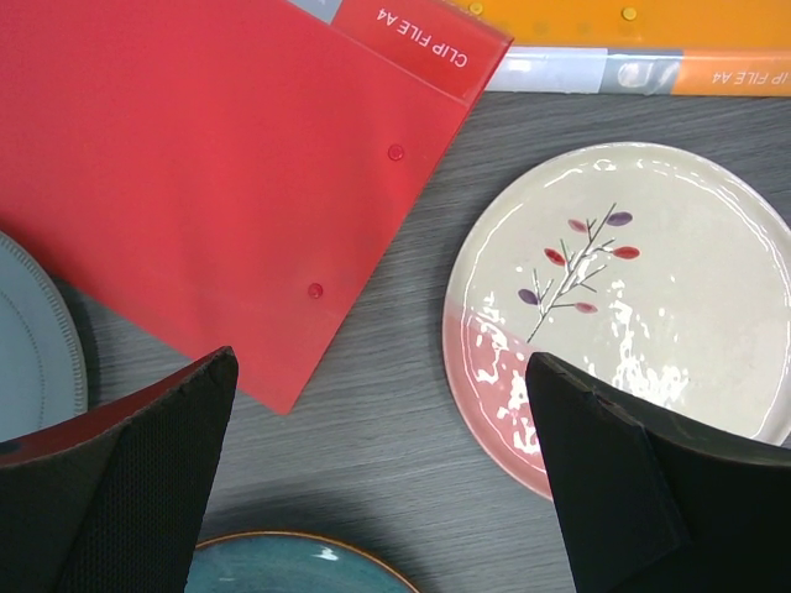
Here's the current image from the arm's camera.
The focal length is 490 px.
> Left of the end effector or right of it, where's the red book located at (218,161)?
left
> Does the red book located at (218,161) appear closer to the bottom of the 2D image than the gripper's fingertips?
no
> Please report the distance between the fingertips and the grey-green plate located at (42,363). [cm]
around 23.1 centimetres
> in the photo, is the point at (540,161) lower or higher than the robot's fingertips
higher
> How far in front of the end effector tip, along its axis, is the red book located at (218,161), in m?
around 0.150 metres
